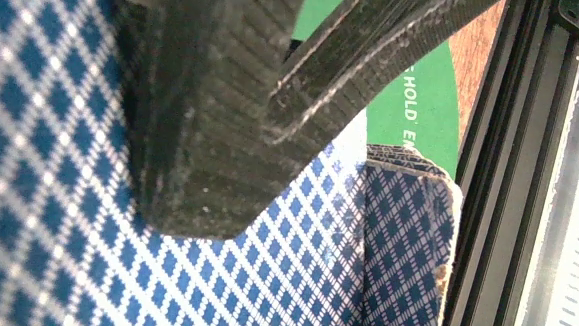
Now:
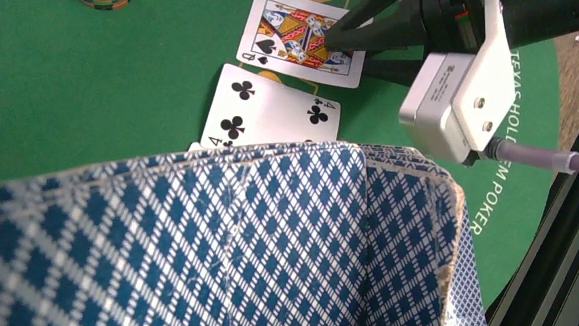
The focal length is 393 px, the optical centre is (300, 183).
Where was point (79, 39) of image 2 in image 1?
out of view
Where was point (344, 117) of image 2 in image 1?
hidden
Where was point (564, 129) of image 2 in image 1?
[463, 89]
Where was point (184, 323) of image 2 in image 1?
moved
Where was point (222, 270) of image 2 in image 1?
moved
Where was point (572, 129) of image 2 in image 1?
[471, 87]
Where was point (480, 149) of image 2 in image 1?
hidden
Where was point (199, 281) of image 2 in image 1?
moved
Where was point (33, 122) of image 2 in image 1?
out of view
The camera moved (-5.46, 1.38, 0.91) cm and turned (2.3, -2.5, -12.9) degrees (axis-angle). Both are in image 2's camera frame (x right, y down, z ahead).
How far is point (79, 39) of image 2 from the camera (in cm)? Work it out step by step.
Match in image 1: out of view, so can't triangulate
Depth by eye ≈ 23.8 cm
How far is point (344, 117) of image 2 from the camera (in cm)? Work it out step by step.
Match in image 1: hidden, so can't triangulate
Depth by eye ≈ 27.9 cm
